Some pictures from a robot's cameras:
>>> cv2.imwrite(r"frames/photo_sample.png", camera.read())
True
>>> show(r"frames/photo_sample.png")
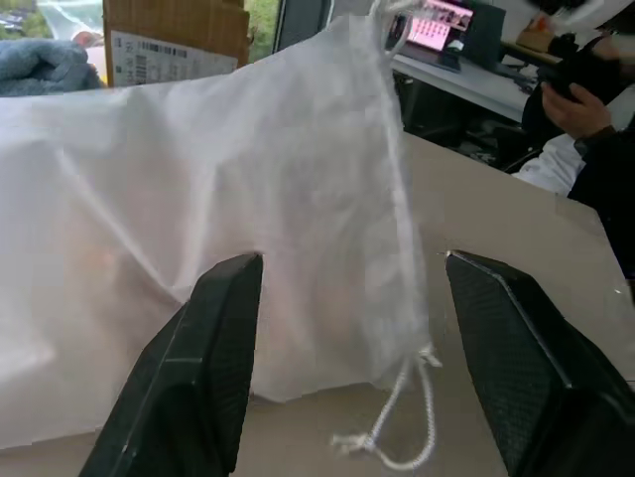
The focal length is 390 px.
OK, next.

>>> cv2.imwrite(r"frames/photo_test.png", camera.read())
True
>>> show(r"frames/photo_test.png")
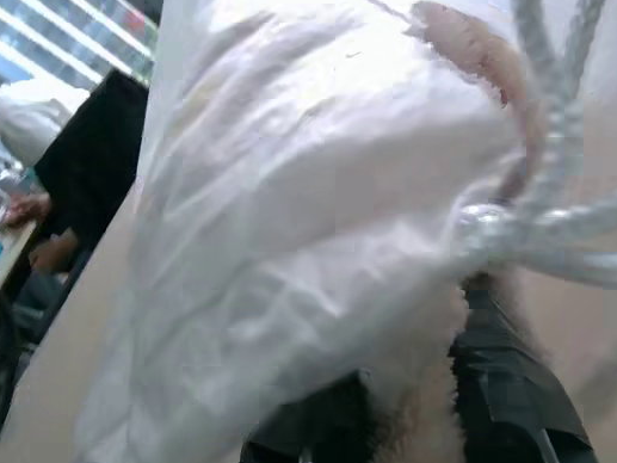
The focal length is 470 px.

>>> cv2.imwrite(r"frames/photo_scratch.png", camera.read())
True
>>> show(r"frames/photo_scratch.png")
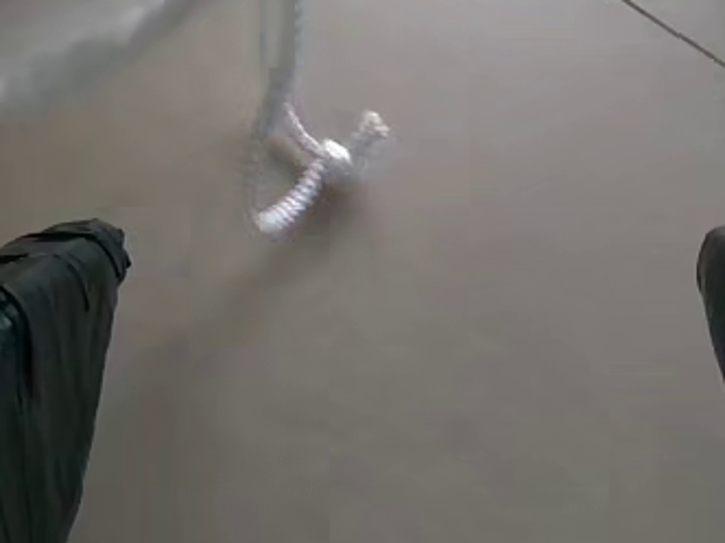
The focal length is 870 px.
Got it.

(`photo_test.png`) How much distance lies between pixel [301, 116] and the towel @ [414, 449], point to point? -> 49 mm
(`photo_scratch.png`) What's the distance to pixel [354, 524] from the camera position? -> 132 mm
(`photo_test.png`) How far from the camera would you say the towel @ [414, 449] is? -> 56 mm
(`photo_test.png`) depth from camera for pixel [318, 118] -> 69 mm
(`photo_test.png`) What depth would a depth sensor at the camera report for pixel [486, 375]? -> 54 mm
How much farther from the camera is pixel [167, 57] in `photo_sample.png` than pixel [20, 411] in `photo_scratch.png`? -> 318 mm
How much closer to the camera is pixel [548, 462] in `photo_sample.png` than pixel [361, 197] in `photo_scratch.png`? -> 100 mm
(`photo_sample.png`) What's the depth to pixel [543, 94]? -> 890 mm
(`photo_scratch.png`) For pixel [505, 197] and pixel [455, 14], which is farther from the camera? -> pixel [455, 14]
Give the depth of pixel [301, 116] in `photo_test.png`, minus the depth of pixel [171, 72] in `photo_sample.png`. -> -326 mm
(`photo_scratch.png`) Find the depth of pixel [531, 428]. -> 146 mm
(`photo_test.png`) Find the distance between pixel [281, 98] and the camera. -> 81 mm
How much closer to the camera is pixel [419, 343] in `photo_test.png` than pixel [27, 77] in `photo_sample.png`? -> 234 mm
